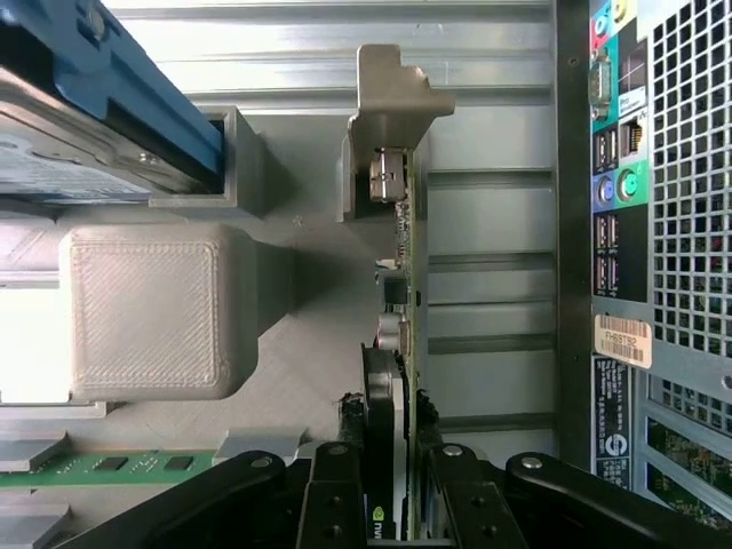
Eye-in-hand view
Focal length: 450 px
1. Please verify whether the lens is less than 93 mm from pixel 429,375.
No
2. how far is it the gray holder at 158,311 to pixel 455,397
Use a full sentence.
From the gray holder at 158,311 to pixel 455,397 it is 178 mm.
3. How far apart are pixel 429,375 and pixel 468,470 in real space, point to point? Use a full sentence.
Pixel 429,375 and pixel 468,470 are 124 mm apart.
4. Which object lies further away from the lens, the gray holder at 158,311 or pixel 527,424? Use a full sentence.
Between the gray holder at 158,311 and pixel 527,424, the more distant from the lens is pixel 527,424.
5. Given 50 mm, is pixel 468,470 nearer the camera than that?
No
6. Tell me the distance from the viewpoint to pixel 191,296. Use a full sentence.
Pixel 191,296 sits 70 mm from the camera.
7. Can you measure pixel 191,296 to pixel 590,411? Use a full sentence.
A string stretched from pixel 191,296 to pixel 590,411 would measure 199 mm.
